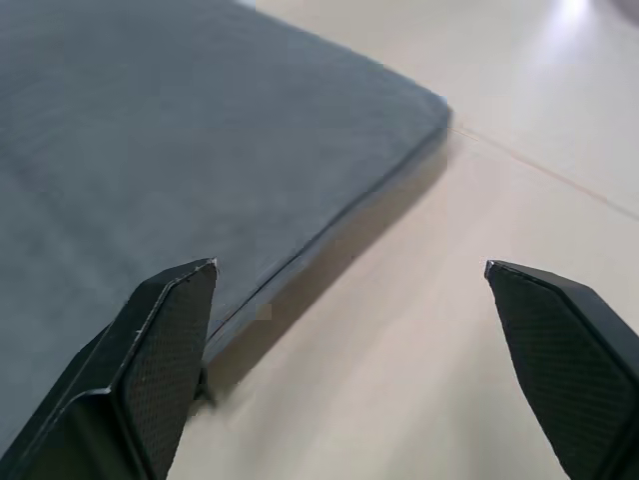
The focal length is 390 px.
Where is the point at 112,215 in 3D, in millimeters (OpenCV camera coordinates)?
(-87, -11, 166)

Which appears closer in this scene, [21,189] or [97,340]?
[97,340]

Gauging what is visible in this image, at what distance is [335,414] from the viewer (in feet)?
0.509

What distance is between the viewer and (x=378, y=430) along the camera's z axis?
14.9cm

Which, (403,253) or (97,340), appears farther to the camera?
(403,253)

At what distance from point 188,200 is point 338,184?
0.071 m

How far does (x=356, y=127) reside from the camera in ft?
0.712

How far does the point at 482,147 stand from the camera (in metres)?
0.271

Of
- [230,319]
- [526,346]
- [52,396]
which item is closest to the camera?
[52,396]

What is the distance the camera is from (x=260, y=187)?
184 mm

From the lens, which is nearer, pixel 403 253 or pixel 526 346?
pixel 526 346

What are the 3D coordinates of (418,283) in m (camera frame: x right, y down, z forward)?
(0.051, 0.022, 0.197)

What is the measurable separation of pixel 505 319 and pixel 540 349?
1.7cm

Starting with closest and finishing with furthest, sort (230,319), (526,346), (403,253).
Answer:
1. (526,346)
2. (230,319)
3. (403,253)

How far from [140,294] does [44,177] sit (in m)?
0.141

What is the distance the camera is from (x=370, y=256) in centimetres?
20.7

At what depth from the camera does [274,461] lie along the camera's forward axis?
14.4cm

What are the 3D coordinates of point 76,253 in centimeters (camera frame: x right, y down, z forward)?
(-9.5, 0.5, 15.4)

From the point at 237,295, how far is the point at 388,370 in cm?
7.1

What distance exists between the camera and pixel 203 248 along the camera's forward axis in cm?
16.0

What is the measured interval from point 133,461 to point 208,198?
0.129 m

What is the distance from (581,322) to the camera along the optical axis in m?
0.067

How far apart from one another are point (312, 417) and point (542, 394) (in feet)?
0.322
